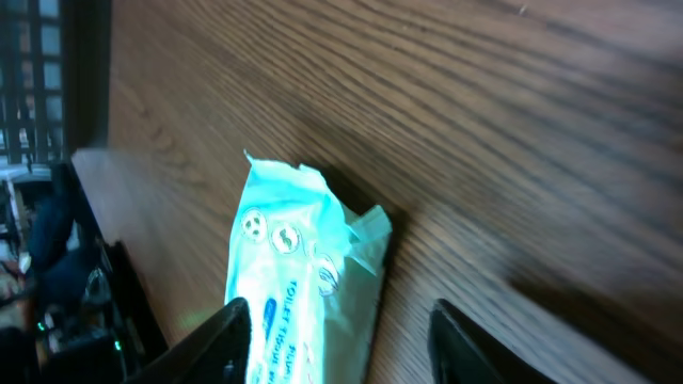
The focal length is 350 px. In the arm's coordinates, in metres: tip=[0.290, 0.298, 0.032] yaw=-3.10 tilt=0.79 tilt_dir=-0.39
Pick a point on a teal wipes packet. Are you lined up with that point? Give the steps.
Teal wipes packet: pixel (306, 246)
Where the gripper would land if lowered vertically: (419, 275)
Offset right in the picture ≈ -0.032 m
Offset up in the picture ≈ 0.009 m
Picture right, in the arm's axes = (cos(yaw), sin(yaw)) = (cos(-3.10), sin(-3.10)) = (-0.999, -0.042)
Picture up, in the arm's axes = (-sin(yaw), cos(yaw)) = (0.042, -0.999)
Move = offset right × picture right + offset up × picture up = -0.032 × (-0.999, -0.042) + 0.009 × (0.042, -0.999) = (0.032, -0.008) m
Goal = tip + move = (0.290, 0.298) + (0.032, -0.008) = (0.322, 0.290) m
Distance to move = √(0.032² + (-0.008)²) = 0.033 m
Lined up (within 0.02 m)? 0.033 ≥ 0.02, so no
